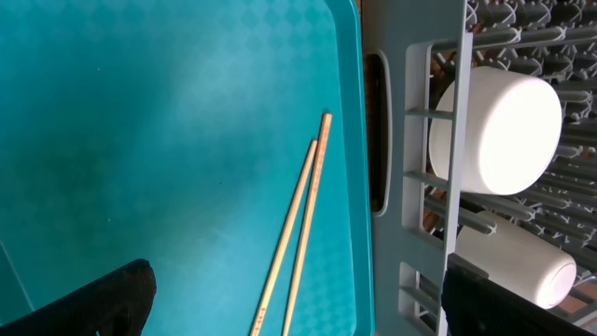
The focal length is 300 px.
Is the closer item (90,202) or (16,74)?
(16,74)

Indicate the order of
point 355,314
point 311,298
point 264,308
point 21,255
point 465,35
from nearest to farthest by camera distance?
1. point 465,35
2. point 21,255
3. point 264,308
4. point 311,298
5. point 355,314

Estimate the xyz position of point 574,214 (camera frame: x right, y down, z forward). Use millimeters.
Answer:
(337, 56, 368)

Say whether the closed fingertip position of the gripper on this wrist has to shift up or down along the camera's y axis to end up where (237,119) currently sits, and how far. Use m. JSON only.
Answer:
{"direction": "up", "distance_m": 0.074}

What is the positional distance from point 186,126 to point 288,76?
3.65 inches

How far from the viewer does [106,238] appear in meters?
0.233

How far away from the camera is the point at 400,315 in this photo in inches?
11.86

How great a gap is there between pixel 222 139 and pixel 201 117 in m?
0.024

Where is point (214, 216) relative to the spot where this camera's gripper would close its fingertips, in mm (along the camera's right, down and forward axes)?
(-73, 7, 165)

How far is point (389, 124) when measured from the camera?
26.2cm

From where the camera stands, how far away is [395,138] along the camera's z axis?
0.259m

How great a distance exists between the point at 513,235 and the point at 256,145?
270mm

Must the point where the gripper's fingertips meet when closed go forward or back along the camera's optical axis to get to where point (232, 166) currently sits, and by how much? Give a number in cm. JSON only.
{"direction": "forward", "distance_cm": 16.0}

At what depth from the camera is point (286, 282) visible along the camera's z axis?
0.304m

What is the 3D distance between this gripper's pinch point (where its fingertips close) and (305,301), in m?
0.248

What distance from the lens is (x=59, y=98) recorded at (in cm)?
20.0

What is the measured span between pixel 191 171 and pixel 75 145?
80 mm

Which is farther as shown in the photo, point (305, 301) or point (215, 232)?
point (305, 301)

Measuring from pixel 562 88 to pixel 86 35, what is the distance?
19.24 inches

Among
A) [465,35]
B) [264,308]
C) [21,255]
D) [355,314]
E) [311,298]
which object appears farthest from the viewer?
[355,314]

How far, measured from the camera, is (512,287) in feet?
0.927

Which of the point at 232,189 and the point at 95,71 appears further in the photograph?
the point at 232,189

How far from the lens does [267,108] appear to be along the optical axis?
254 millimetres

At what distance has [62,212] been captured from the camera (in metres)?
0.217

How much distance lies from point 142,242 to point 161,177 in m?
0.056

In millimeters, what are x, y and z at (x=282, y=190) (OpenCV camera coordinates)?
(-16, 20, 278)

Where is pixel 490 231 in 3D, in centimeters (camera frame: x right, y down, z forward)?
(16.4, 5.4, 25.9)
